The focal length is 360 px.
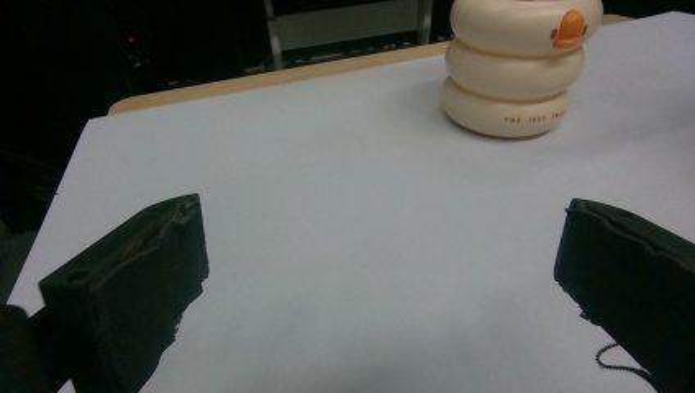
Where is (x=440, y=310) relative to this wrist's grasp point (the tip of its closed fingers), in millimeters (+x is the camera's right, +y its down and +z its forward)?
(35, 48, 58)

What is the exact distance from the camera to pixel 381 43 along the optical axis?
1.783 meters

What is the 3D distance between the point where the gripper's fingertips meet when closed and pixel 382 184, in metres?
0.136

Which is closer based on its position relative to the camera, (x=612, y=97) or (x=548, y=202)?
(x=548, y=202)

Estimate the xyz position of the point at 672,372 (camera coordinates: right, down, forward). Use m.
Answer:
(0.058, 0.031, 0.063)

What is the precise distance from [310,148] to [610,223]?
0.234m

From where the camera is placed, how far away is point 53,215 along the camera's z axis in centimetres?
23.8

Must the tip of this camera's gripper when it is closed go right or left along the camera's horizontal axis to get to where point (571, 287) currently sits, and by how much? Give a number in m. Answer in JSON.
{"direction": "right", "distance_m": 0.043}

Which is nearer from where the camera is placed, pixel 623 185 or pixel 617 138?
pixel 623 185

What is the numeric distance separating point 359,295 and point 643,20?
0.616 metres

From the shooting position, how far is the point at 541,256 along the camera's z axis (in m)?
0.193

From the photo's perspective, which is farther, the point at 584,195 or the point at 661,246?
the point at 584,195

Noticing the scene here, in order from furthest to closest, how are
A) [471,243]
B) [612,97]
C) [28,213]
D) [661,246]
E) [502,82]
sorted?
[28,213]
[612,97]
[502,82]
[471,243]
[661,246]

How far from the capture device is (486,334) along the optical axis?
0.526 feet

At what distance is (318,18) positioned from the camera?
63.67 inches

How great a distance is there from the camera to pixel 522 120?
0.869ft

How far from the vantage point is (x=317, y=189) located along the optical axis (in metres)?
0.246

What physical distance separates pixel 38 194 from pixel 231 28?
981mm

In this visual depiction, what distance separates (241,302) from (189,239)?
0.110 m

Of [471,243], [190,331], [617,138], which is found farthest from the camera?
[617,138]

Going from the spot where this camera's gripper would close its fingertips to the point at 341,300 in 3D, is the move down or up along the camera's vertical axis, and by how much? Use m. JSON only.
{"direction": "down", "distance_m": 0.045}

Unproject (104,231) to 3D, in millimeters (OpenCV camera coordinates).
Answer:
(-153, 22, 222)

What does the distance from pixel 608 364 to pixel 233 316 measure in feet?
0.551

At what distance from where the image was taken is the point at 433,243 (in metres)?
0.204

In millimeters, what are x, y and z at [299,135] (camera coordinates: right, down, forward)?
(-40, -52, 303)

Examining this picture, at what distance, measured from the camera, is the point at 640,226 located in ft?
0.227

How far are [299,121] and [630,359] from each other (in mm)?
274
